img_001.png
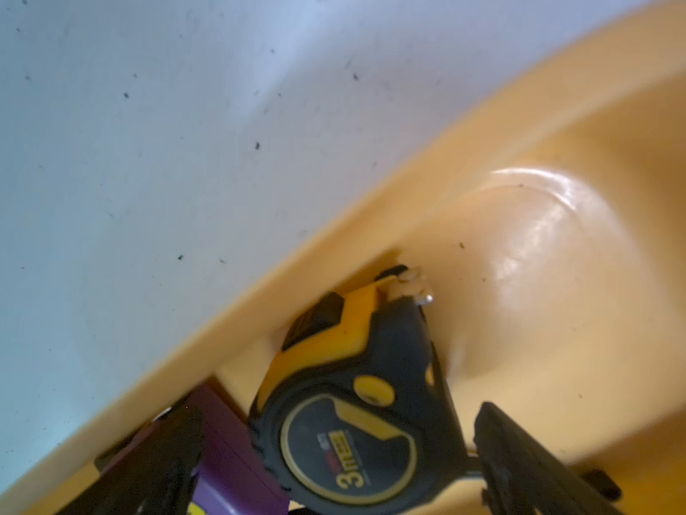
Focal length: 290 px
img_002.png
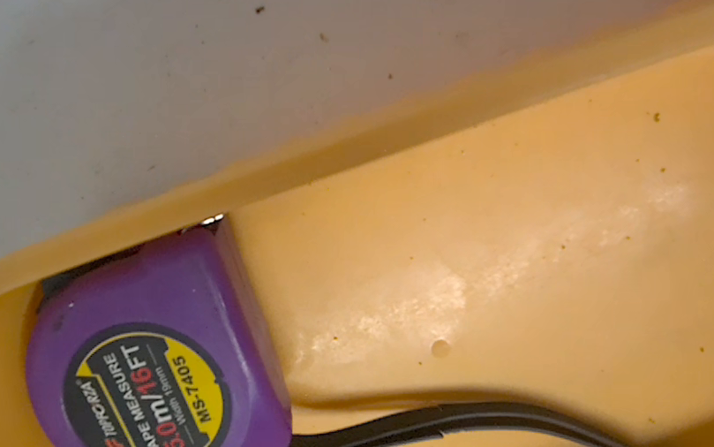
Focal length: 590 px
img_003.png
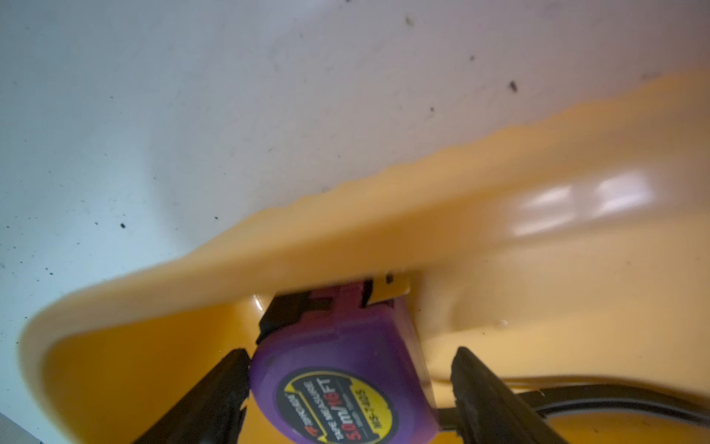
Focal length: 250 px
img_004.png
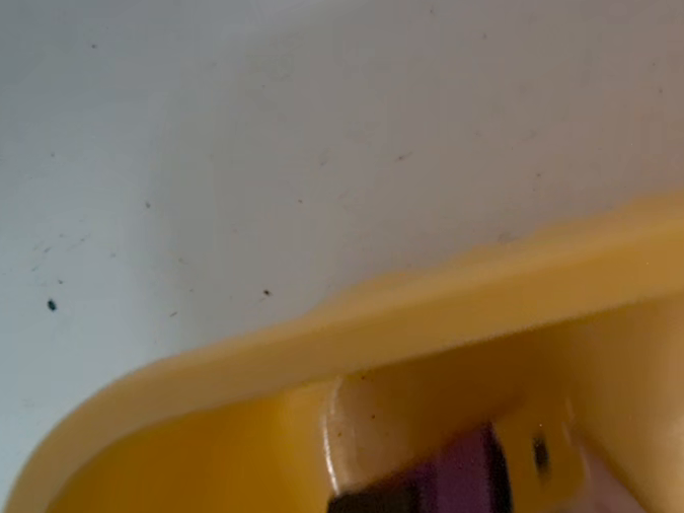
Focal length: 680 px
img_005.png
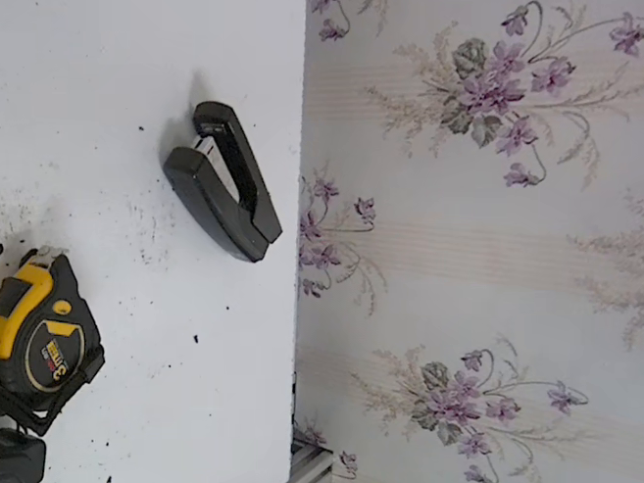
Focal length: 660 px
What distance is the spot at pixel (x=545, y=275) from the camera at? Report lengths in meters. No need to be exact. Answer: 0.56
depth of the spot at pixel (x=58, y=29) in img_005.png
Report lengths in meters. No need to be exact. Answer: 0.33
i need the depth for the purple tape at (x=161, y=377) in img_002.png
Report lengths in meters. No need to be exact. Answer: 0.15
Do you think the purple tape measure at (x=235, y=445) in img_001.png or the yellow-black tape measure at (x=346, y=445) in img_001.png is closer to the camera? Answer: yellow-black tape measure
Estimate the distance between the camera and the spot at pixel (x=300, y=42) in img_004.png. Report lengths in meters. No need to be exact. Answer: 0.13
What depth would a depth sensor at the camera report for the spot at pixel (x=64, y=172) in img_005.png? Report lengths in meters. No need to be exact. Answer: 0.34
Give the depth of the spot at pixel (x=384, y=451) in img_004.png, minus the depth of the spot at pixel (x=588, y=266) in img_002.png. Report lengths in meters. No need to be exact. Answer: -0.04
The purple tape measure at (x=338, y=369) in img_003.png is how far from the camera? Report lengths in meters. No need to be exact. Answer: 0.08
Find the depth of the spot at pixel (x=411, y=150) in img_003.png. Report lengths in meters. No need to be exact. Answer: 0.08
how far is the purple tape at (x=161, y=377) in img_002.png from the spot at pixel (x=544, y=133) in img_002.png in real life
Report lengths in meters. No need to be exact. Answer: 0.12
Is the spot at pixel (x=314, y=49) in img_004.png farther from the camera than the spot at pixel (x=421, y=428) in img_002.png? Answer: No.
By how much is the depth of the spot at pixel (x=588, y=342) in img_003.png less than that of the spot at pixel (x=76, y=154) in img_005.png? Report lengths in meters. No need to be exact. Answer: 0.25
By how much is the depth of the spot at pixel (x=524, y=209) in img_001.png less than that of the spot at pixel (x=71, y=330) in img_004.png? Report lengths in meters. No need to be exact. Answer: 0.09
